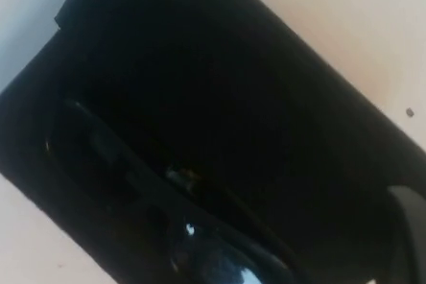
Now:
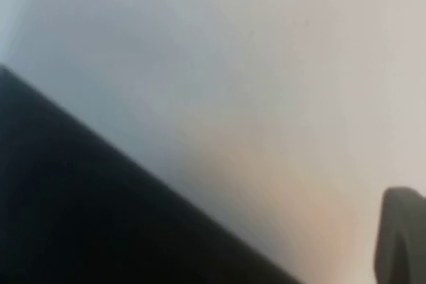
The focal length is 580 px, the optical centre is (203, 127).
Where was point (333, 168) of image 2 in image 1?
[382, 44]
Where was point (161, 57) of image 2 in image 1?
out of view
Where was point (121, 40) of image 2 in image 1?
out of view
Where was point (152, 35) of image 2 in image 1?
out of view
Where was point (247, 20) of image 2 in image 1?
out of view
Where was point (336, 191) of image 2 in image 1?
[381, 63]
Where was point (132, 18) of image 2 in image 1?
out of view
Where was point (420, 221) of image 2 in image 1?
on the gripper
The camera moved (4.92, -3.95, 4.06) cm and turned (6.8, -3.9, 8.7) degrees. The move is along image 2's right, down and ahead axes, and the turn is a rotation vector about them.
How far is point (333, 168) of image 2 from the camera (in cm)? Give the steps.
Match in image 1: (382, 44)
Lens distortion: small
Without the rotation = (382, 44) rotated by (-6.8, 3.9, -8.7) degrees = (414, 83)
Parallax in y = 83 - 168 = -85 px
Pixels from centre = 83 - 127 = -44 px
Depth = (focal length * move down - pixels from centre * move ahead) / parallax = (580 * (-3.95) - (-44) * 4.06) / (-85) = (-2291 - (-178.64)) / (-85) = -2112.36 / (-85) = 24.9 cm
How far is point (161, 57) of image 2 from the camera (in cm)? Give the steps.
Match in image 1: out of view, so can't triangulate
Estimated depth ≈ 26.9 cm
